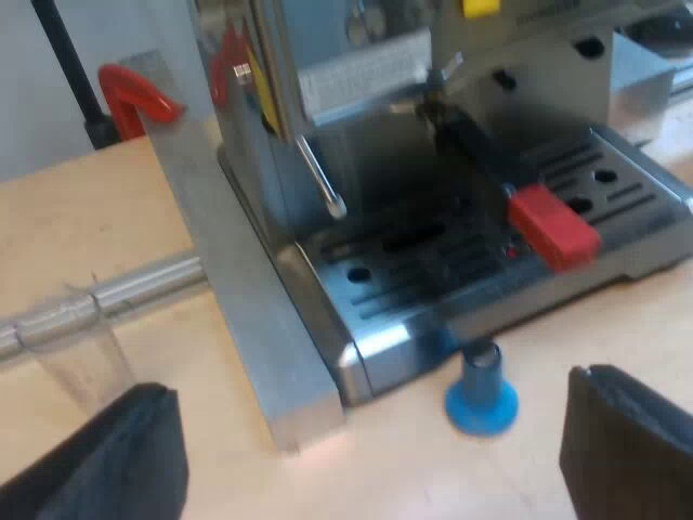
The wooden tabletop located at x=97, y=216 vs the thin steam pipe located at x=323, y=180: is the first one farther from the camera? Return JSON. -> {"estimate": true}
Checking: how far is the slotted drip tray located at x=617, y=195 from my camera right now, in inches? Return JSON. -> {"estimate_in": 20.1}
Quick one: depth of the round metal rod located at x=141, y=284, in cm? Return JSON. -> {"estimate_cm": 56.1}
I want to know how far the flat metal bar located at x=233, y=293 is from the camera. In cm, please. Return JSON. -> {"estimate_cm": 50.6}
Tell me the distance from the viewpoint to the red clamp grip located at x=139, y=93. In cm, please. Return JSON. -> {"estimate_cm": 69.5}
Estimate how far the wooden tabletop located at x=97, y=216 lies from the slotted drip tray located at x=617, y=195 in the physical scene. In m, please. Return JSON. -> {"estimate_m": 0.489}
